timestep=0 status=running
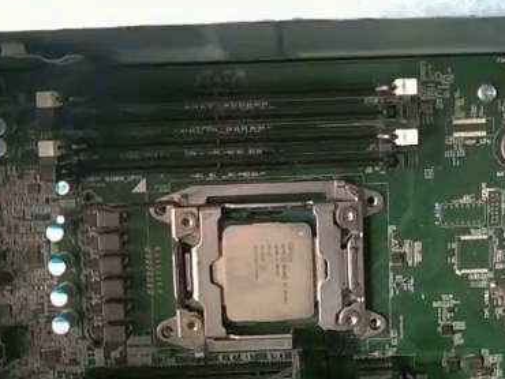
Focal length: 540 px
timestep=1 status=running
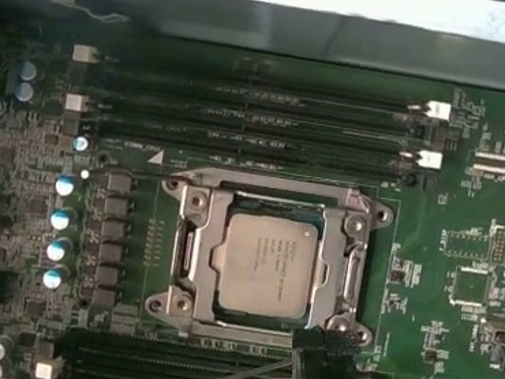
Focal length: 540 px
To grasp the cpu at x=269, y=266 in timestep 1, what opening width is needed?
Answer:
About 0.045 m, judging by the image.
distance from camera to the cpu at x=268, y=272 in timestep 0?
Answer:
That's 0.238 m.
